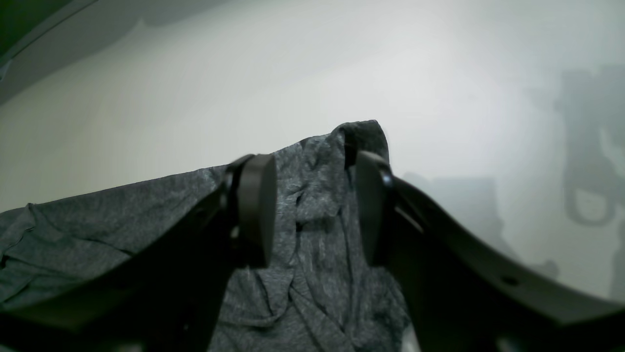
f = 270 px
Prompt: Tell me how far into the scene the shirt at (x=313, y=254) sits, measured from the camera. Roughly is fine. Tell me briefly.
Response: 255 mm from the camera.

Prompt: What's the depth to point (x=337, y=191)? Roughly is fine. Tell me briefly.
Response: Depth: 259 mm.

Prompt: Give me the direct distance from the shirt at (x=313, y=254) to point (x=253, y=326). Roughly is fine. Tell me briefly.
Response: Estimated: 83 mm.

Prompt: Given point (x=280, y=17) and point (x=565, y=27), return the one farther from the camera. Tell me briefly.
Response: Point (x=280, y=17) is deeper.

